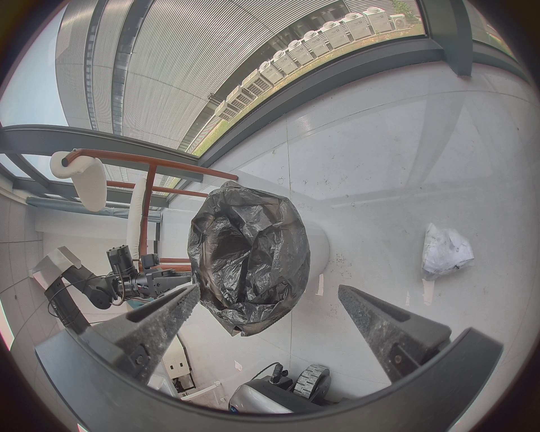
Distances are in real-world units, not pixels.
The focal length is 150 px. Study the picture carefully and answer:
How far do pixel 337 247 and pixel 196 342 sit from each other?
156.0cm

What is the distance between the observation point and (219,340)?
2.413 feet

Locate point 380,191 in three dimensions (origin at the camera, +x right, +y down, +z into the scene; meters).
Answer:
(0.259, -0.058, 0.290)

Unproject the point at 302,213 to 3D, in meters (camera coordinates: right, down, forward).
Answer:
(0.100, -0.010, 0.436)

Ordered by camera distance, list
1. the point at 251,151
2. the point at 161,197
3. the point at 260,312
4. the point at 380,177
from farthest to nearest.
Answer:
the point at 161,197 → the point at 251,151 → the point at 380,177 → the point at 260,312

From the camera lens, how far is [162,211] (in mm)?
2202

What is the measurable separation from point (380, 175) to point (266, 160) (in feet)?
1.327

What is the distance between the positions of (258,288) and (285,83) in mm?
661

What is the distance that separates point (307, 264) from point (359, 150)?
0.327m

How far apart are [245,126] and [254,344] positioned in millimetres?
988

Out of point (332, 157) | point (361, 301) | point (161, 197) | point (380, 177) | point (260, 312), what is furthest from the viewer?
point (161, 197)

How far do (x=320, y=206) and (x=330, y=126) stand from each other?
0.814 ft

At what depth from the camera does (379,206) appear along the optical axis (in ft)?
0.954

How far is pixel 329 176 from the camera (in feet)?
1.254

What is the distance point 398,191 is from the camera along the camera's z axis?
0.858 feet

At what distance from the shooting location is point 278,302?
177 mm

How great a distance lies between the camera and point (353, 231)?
1.083ft

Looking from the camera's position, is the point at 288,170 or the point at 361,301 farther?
the point at 288,170

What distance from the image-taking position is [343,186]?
355mm

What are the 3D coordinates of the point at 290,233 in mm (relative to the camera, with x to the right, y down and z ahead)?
(26, 21, 186)

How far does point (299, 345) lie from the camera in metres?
0.387

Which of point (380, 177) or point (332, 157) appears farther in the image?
point (332, 157)
